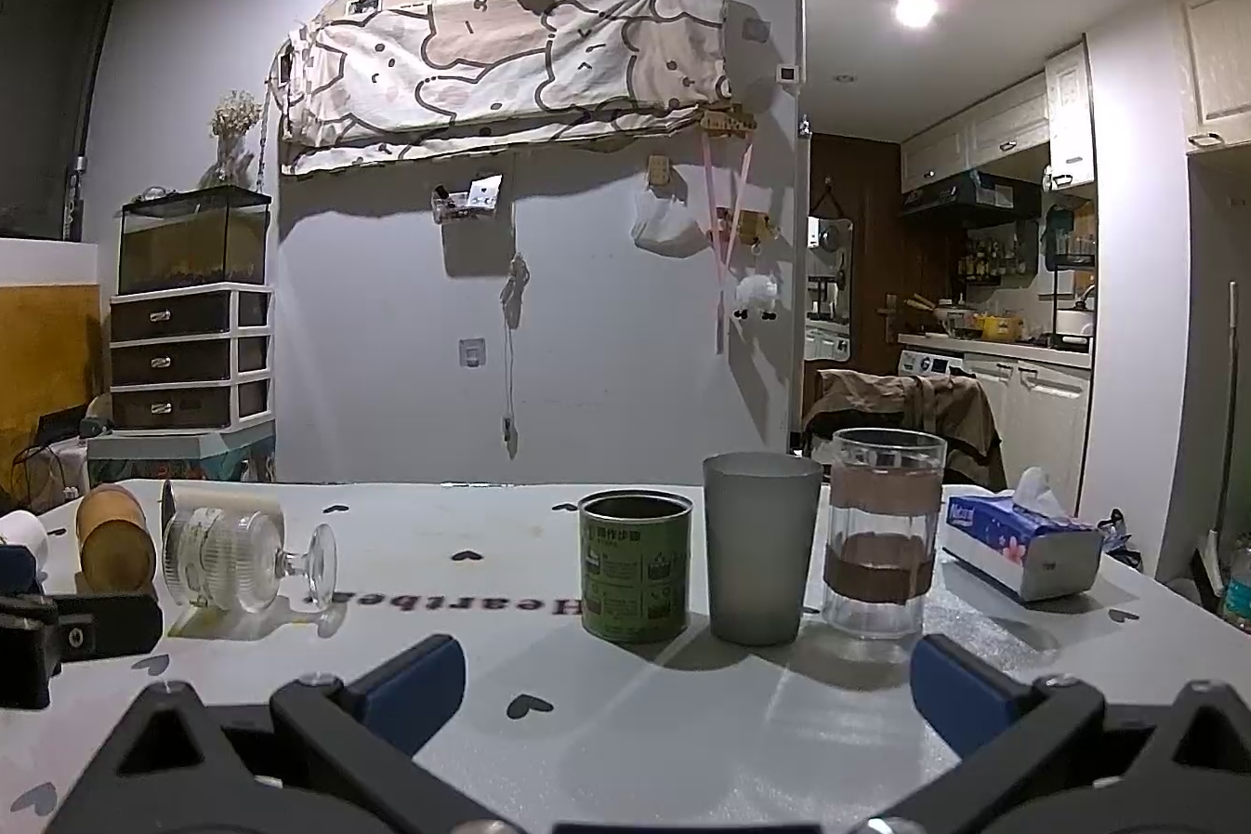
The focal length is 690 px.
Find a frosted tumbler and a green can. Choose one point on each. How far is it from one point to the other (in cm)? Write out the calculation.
Frosted tumbler: pixel (758, 496), depth ≈ 39.8 cm
Green can: pixel (634, 535), depth ≈ 40.8 cm
Difference across the image ≈ 7.6 cm
Depth difference = 40.8 − 39.8 = 1.0 cm
Distance = √(difference across the image² + depth difference²) = √(7.6² + 1.0²) = 7.7 cm
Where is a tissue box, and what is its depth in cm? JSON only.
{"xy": [1037, 555], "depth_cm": 46.4}
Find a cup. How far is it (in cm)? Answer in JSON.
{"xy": [118, 555], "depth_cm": 38.5}
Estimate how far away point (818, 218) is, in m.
3.40
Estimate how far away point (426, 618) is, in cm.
43.7
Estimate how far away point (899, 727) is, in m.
0.33
